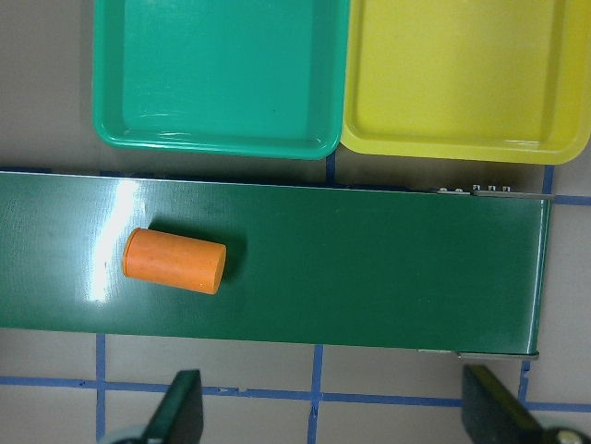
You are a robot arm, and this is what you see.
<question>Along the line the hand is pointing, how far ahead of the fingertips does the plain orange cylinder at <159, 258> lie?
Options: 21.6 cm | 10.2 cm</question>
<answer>21.6 cm</answer>
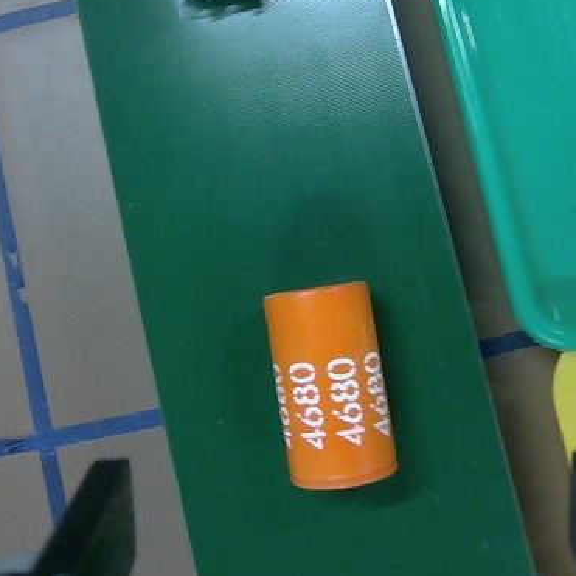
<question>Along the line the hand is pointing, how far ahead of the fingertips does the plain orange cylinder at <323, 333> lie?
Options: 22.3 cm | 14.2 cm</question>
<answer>14.2 cm</answer>
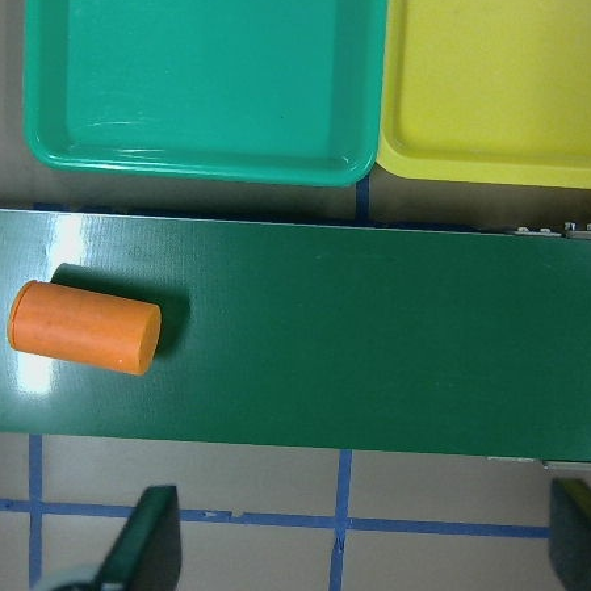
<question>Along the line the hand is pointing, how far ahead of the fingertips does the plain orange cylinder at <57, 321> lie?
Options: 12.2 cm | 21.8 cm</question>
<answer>21.8 cm</answer>
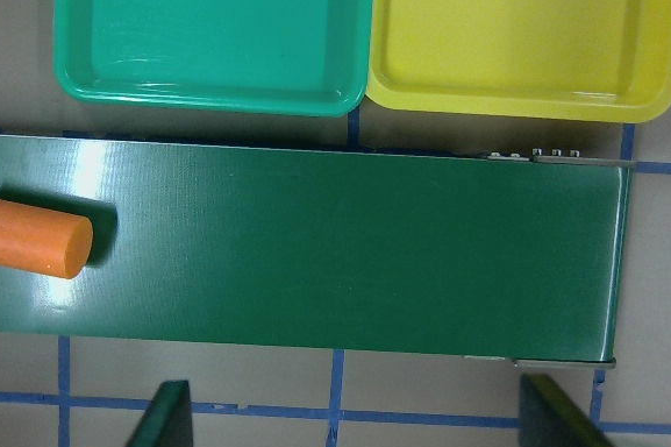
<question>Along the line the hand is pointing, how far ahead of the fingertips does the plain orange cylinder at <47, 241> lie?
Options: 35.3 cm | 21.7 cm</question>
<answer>21.7 cm</answer>
